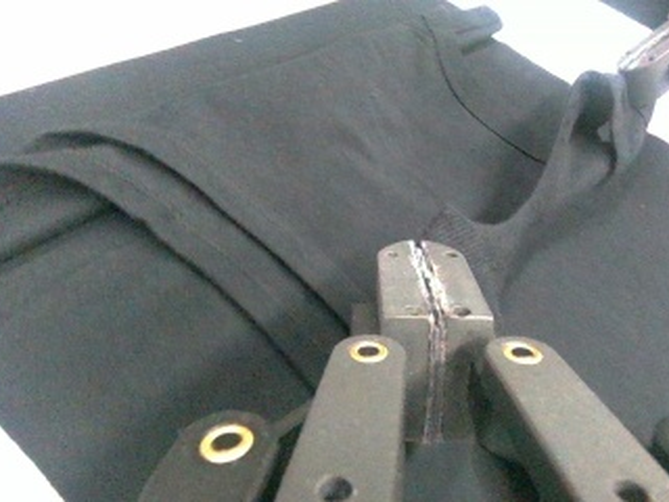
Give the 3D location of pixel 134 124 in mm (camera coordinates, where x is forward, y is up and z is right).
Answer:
(203, 54, -85)

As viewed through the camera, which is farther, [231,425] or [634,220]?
[634,220]

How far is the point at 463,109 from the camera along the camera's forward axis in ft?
0.90

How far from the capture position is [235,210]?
19.5 cm

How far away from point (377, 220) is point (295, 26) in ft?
0.54

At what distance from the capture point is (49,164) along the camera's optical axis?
170 millimetres

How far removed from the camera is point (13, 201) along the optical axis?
0.18 meters

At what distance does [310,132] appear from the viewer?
235 millimetres

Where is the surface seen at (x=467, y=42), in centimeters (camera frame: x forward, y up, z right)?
(32.8, 15.5, 9.9)

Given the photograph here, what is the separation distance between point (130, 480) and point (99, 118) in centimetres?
15.6

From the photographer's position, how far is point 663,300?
0.684 ft

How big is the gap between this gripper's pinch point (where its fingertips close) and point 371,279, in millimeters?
76

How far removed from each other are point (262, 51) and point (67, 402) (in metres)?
0.21

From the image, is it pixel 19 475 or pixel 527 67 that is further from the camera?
pixel 527 67

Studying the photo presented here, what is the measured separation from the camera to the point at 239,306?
0.17 meters

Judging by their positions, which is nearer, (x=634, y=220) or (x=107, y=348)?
(x=107, y=348)

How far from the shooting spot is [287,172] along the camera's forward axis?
0.22 meters

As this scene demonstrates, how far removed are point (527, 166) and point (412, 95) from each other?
0.264 feet

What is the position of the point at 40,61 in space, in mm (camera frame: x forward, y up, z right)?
(231, 91, -140)

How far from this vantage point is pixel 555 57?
0.35 meters

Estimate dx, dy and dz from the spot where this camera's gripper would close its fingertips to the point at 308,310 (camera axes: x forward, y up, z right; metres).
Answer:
(0.060, -0.015, -0.030)

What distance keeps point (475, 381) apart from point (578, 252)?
170 millimetres

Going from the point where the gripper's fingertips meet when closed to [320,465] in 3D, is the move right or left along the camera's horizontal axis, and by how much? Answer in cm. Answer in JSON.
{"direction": "left", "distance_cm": 2.2}

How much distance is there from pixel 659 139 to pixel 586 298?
0.601 feet

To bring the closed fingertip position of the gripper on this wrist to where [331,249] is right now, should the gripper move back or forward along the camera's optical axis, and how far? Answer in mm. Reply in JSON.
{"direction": "forward", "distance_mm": 81}

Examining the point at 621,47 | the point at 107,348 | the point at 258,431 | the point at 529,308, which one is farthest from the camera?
the point at 621,47

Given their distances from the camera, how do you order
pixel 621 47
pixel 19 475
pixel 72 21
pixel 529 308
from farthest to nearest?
pixel 621 47, pixel 72 21, pixel 529 308, pixel 19 475
